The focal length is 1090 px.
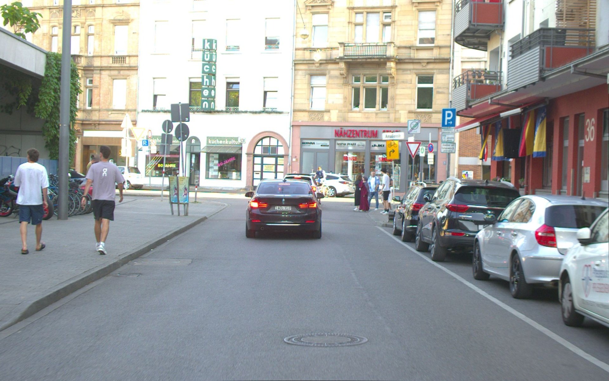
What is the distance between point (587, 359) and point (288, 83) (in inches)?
2465

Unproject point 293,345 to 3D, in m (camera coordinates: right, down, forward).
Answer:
(-0.08, 1.46, 10.11)

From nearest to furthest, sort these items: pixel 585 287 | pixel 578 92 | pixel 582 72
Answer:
pixel 585 287 → pixel 582 72 → pixel 578 92

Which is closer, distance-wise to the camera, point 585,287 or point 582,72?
point 585,287

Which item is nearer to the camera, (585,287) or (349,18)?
(585,287)

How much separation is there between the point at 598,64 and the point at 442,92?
51.0 metres

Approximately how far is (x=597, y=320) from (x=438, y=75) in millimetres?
57691

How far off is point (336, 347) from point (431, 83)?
213ft

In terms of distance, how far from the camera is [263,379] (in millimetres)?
8338

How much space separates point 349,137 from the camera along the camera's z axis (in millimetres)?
69909

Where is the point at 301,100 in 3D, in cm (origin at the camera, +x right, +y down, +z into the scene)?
(-4, -559, 7126)

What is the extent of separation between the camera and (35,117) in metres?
37.6

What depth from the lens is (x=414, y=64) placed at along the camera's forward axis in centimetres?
6824

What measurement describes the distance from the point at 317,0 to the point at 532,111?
41.1m

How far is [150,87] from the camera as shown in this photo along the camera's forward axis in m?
75.9

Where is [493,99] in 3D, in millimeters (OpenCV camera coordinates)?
(6745, -3060, 38417)

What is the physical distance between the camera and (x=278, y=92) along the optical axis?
7479 cm

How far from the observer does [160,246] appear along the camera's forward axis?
22.0 meters

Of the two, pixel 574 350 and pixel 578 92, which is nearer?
pixel 574 350

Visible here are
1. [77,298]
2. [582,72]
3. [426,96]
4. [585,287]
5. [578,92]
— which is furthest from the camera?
[426,96]

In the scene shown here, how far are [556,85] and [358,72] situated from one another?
137 ft

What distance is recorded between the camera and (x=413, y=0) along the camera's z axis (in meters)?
68.3

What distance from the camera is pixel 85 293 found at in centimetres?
1428
